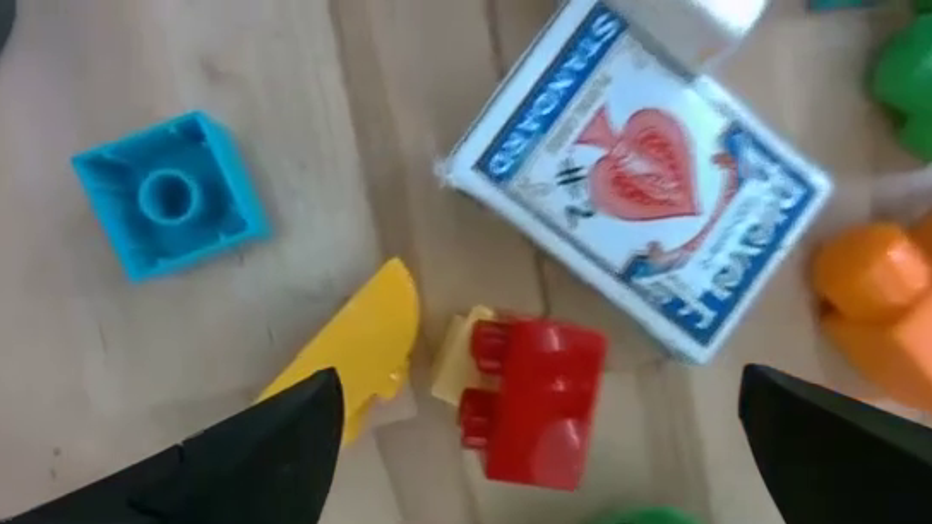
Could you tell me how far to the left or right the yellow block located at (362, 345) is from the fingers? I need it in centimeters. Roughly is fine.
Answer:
5 cm left
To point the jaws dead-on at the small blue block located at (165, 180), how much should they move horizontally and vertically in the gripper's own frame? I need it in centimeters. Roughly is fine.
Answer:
10 cm left, 4 cm up
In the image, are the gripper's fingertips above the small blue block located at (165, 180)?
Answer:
no
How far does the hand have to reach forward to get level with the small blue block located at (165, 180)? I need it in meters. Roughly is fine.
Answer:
around 0.05 m
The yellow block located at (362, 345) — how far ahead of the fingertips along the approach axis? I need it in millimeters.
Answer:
around 39 mm
